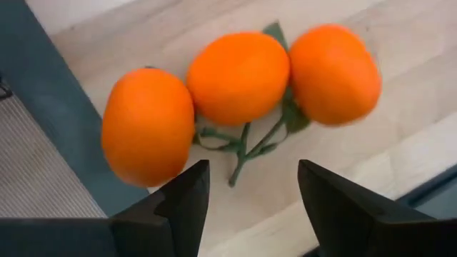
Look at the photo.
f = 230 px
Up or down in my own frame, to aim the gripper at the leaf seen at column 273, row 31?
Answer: Go up.
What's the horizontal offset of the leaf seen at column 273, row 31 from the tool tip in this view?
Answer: Close to 0.5 inches right.
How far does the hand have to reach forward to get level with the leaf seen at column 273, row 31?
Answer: About 1.4 inches along the axis.
